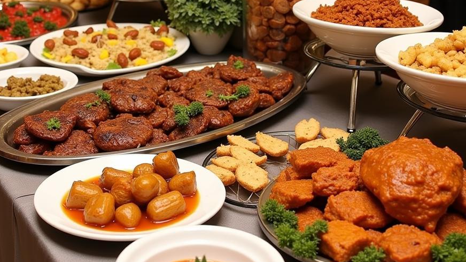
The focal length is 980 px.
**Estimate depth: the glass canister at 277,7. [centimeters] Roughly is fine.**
181 centimeters.

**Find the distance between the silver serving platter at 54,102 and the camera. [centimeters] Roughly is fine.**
170 centimeters.

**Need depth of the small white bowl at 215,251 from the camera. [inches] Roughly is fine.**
50 inches.

